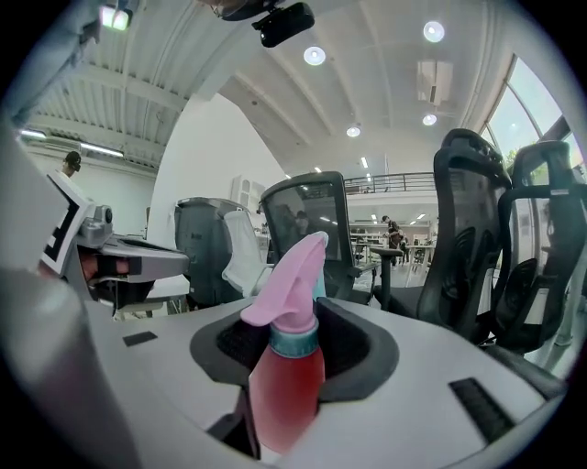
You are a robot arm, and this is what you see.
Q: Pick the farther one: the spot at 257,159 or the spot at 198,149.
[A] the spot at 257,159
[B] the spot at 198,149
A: A
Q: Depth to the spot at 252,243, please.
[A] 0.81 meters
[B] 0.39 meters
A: A
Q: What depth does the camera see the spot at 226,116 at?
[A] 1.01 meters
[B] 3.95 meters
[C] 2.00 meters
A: C
